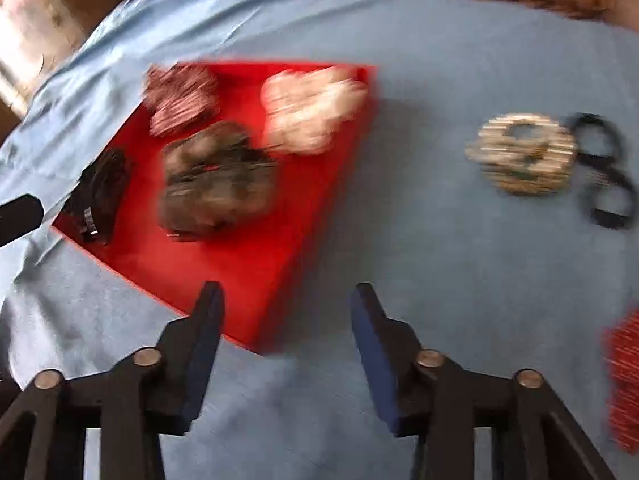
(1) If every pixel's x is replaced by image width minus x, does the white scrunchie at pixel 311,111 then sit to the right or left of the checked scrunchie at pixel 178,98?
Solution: left
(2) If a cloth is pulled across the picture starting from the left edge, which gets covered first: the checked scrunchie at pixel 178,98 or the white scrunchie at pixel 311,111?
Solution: the checked scrunchie
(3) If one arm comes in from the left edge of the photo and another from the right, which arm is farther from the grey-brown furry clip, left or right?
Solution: right
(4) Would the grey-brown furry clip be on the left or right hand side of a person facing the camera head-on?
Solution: right
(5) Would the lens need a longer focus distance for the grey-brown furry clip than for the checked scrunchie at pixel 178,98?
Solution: no
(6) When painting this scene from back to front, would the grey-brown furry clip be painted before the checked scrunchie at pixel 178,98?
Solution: no
